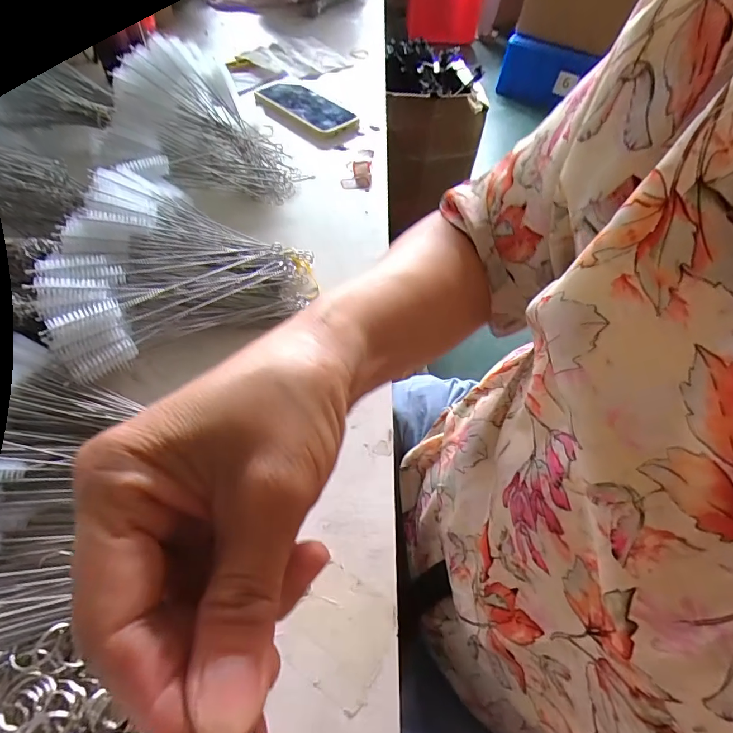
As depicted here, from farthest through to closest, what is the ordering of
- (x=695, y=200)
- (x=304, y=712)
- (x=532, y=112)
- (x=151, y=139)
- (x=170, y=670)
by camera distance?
(x=532, y=112) → (x=151, y=139) → (x=304, y=712) → (x=695, y=200) → (x=170, y=670)

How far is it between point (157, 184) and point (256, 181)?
0.103m

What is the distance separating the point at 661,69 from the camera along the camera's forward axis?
0.506ft

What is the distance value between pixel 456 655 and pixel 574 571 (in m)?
0.169

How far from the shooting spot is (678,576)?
0.478 ft

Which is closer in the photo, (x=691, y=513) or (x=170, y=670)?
(x=170, y=670)

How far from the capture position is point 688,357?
146 millimetres

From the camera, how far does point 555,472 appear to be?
183 millimetres

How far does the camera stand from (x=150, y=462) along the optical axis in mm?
113

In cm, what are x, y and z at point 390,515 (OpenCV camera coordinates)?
(1.8, 11.0, 31.6)

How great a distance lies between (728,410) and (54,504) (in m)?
0.356

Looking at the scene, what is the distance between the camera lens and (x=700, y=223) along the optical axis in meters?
0.142

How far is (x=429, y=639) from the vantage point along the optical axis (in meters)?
0.321

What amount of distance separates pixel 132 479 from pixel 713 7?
0.232 meters

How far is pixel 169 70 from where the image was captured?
0.492m

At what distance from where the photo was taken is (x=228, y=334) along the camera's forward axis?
38.8cm

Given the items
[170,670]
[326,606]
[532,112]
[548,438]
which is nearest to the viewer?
[170,670]

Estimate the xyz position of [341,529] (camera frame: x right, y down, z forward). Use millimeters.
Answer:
(-18, 116, 304)

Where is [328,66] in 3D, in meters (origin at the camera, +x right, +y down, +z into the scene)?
(-0.064, -0.510, 0.729)

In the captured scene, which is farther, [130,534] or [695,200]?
[695,200]

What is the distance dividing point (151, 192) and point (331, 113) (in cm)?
31.2

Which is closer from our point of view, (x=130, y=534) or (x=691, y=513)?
(x=130, y=534)

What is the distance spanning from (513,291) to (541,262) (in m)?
0.028
